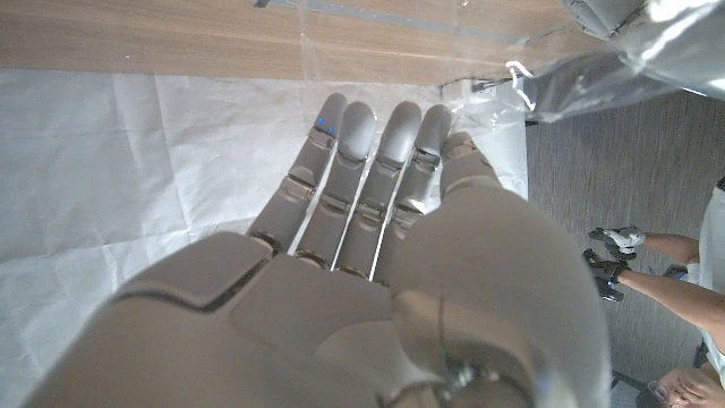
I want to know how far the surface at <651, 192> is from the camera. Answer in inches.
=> Maybe 51 in.
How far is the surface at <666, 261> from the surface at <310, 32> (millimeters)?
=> About 1912 mm apart.
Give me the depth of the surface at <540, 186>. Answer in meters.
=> Roughly 1.65 m from the viewpoint.
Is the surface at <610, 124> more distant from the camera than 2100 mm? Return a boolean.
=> False
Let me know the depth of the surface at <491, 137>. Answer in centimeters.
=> It's about 80 cm away.
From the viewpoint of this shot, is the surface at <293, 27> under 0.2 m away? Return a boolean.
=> False
